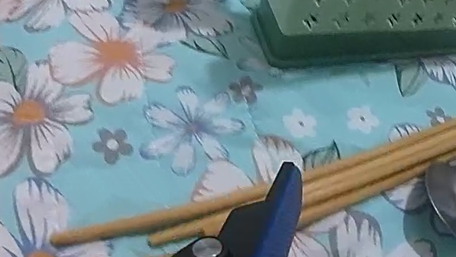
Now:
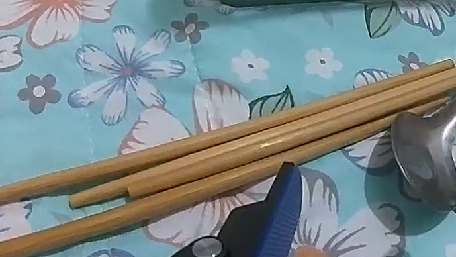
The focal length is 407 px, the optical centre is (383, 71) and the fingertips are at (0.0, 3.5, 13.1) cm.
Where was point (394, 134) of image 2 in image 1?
[427, 181]
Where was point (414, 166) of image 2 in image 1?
[444, 207]
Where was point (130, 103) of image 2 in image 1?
[198, 156]
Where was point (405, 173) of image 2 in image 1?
[439, 213]
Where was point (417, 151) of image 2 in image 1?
[446, 194]
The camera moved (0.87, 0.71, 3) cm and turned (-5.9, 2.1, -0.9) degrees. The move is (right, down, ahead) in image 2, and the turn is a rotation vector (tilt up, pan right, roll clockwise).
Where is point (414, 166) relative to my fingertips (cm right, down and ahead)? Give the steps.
In image 1: (444, 207)
Lens distortion: too large to triangulate
Estimated depth ~ 15.1 cm
Right of the camera = (x - centre x) * depth / focal length = (414 - 383) * 15.1 / 407 = 1.2 cm
Down from the camera = (y - centre y) * depth / focal length = (166 - 71) * 15.1 / 407 = 3.5 cm
From the fingertips = (right, down, depth) - fingertips = (1.2, 3.5, 15.1) - (0.0, 3.5, 13.1) = (1.2, 0.0, 2.0) cm
Would closing now pinch that exact spot? no
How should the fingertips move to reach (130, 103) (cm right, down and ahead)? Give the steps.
In image 1: (198, 156)
Lens distortion: too large to triangulate
Estimated depth ~ 13.5 cm
Right of the camera ~ -9.7 cm
Down from the camera ~ 1.2 cm
From the fingertips = (right, down, depth) - fingertips = (-9.7, 1.2, 13.5) - (0.0, 3.5, 13.1) = (-9.7, -2.3, 0.4) cm
Would closing now pinch that exact spot? no
